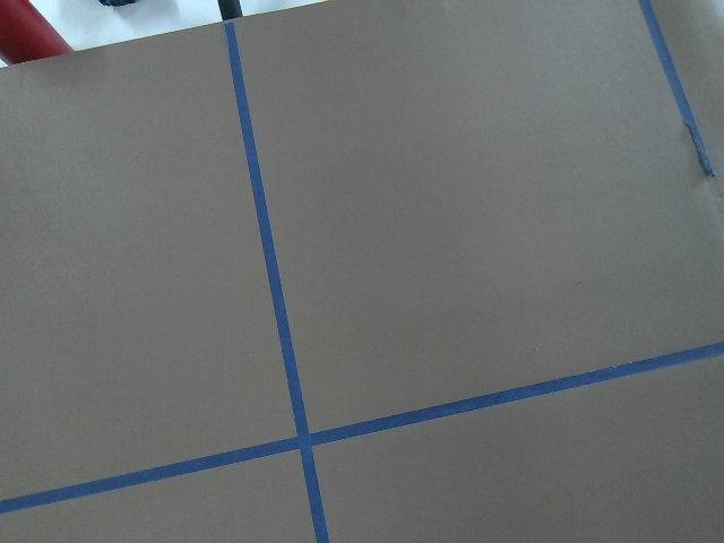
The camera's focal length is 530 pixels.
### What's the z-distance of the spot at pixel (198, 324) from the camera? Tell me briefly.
0.455 metres, roughly.

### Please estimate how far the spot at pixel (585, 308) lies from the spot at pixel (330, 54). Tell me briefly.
That's roughly 0.330 metres.

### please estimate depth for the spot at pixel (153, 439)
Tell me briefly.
Approximately 0.437 metres.

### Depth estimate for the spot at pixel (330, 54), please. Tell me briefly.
About 0.502 metres from the camera.

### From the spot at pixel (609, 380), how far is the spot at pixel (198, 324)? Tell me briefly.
Roughly 0.353 metres.

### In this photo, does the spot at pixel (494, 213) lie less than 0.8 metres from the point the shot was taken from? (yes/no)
yes

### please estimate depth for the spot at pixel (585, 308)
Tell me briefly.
It's roughly 0.455 metres from the lens.

